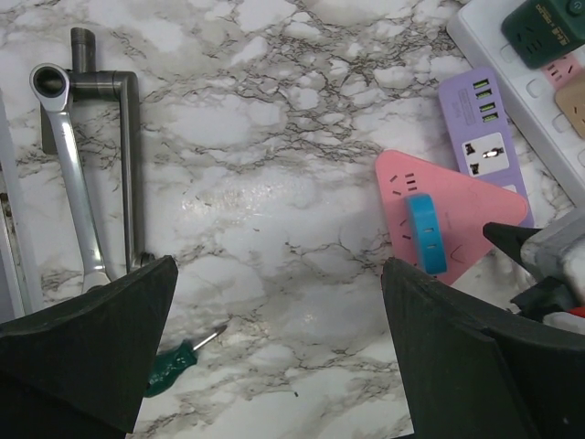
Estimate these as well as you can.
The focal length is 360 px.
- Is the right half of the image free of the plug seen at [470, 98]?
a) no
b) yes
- a
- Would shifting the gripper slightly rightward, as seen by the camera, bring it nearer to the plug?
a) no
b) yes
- b
